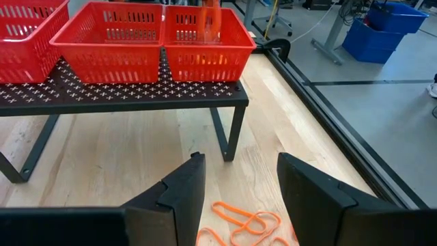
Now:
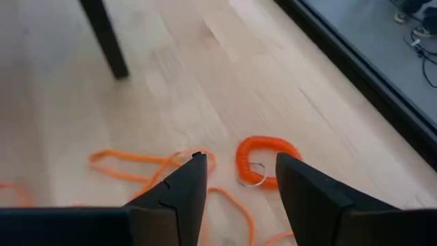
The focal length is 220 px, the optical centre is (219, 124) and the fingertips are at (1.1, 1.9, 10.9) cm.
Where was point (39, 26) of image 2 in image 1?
[186, 124]
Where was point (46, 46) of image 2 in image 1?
[189, 136]
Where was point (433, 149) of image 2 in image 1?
out of view
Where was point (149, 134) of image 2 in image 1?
[242, 198]
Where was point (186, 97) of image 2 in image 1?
[264, 180]
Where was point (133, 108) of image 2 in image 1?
[234, 180]
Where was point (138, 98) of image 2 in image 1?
[236, 175]
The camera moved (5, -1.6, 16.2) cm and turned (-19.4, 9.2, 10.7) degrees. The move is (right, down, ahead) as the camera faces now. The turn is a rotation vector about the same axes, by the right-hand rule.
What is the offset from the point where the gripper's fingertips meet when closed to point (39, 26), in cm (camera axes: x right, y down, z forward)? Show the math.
Match in image 1: (186, 124)
Lens distortion: small
With the camera's turn undone = (186, 124) rotated by (19.4, -9.2, -10.7) degrees = (139, 56)
Shift in x = 139 - 39 = 100 px
Pixels from centre = 139 - 219 = -80 px
Depth = (focal length * move right - pixels from centre * move ahead) / shift = (220 * 5 - (-80) * 16.2) / 100 = (1100 - (-1296)) / 100 = 2396 / 100 = 24.0 cm
Right of the camera: about -19.9 cm
Down from the camera: about -10.7 cm
From the fingertips = (right, down, depth) - fingertips = (-19.9, -10.7, 24.0) - (1.1, 1.9, 10.9) = (-21.0, -12.6, 13.1) cm
Is that point where the fingertips would close? no
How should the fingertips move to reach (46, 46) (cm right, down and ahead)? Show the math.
Match in image 1: (189, 136)
Lens distortion: small
With the camera's turn undone = (189, 136) rotated by (19.4, -9.2, -10.7) degrees = (146, 69)
Shift in x = 146 - 46 = 100 px
Pixels from centre = 146 - 219 = -73 px
Depth = (focal length * move right - pixels from centre * move ahead) / shift = (220 * 5 - (-73) * 16.2) / 100 = (1100 - (-1182.6)) / 100 = 2282.6 / 100 = 22.8 cm
Right of the camera: about -18.3 cm
Down from the camera: about -8.2 cm
From the fingertips = (right, down, depth) - fingertips = (-18.3, -8.2, 22.8) - (1.1, 1.9, 10.9) = (-19.4, -10.1, 11.9) cm
Is that point where the fingertips would close? no
